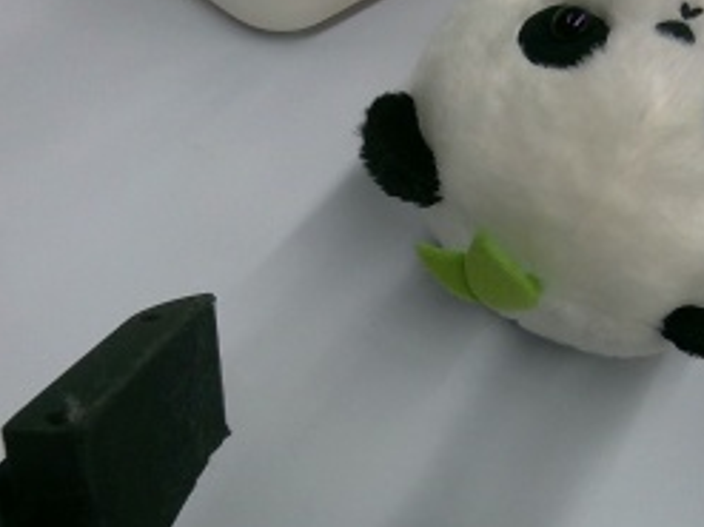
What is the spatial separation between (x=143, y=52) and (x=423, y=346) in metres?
0.18

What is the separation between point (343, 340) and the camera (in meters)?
0.21

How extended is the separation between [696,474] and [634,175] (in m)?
0.11

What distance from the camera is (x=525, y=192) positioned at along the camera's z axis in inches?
6.02

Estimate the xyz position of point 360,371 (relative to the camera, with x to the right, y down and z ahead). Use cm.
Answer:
(0.3, 3.7, 21.0)

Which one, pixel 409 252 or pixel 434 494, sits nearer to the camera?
pixel 434 494

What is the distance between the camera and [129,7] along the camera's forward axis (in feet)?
1.00

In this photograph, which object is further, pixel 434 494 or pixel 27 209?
pixel 27 209

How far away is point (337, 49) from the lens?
0.29 meters

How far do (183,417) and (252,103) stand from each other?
20.7 cm

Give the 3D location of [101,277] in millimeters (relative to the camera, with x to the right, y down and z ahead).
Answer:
(-87, 5, 228)

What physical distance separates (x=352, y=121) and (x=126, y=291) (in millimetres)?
115

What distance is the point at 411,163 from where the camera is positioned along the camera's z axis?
176mm

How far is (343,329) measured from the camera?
21.8 cm

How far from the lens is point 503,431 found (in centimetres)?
19.8

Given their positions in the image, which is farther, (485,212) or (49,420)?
(485,212)

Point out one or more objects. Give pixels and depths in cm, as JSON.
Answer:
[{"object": "panda", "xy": [654, 143], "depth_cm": 13.7}]

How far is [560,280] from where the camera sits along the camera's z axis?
159 mm
